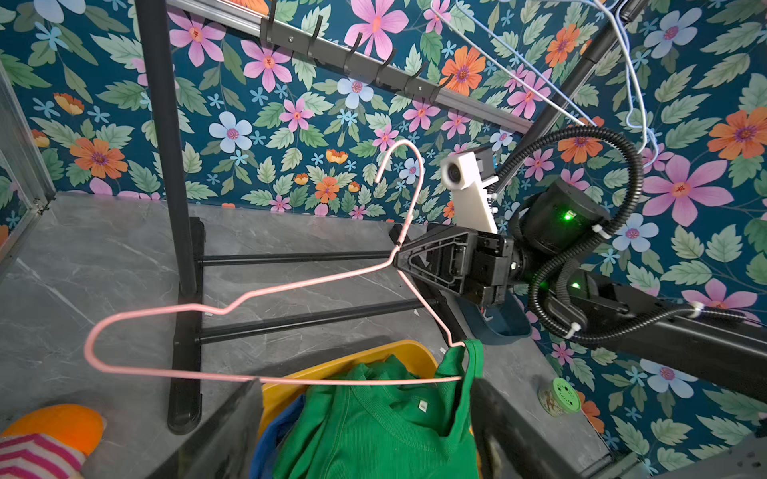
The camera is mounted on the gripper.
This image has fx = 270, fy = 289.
Horizontal and vertical move so the jaws point at the orange plush toy? Move 34.0 cm left and 22.3 cm down.
At what distance from the camera does the orange plush toy appear? 28.5 cm.
